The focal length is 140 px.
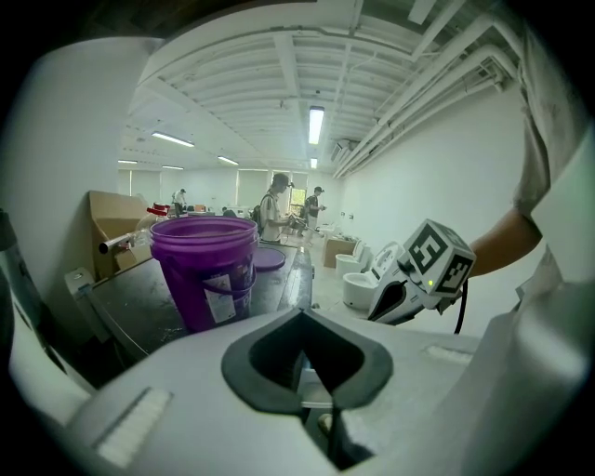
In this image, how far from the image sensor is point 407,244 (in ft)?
0.615

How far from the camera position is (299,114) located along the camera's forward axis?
1685mm

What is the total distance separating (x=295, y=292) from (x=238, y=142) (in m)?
4.186

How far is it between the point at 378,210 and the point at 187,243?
2.759 metres

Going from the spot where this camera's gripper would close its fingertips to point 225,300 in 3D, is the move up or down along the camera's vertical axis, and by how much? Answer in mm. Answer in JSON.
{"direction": "down", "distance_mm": 29}

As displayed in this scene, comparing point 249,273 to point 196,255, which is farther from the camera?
point 249,273

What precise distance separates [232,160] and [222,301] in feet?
15.868

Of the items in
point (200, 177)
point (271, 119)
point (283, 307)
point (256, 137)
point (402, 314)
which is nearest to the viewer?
point (402, 314)

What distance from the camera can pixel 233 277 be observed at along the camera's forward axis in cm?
17.1

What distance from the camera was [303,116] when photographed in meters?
1.838

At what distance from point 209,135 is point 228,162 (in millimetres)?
1234

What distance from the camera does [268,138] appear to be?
9.566 ft

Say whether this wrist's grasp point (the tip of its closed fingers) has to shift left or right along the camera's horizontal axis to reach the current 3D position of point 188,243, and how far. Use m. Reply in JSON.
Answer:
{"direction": "left", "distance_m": 0.123}

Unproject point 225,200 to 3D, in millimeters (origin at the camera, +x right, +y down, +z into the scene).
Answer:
(-2316, -1260, 4089)

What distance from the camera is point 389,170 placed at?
1.998 meters

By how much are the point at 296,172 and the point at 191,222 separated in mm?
4447

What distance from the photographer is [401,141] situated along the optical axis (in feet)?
5.217

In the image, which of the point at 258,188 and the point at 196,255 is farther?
the point at 258,188

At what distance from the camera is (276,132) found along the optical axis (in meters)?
2.630

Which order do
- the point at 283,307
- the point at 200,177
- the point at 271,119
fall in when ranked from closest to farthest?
the point at 283,307 < the point at 271,119 < the point at 200,177

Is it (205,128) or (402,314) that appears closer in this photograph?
(402,314)

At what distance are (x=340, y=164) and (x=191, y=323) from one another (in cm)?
440.8

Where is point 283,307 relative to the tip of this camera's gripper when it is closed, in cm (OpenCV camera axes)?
(-3.9, 8.5, 16.1)

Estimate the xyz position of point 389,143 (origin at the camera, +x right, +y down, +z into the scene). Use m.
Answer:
(1.442, -1.533, 1.742)

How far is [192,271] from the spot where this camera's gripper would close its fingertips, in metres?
0.129

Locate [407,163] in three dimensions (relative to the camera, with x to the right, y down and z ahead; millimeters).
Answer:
(1505, -1059, 1500)

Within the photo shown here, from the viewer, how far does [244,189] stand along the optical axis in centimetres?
409.4
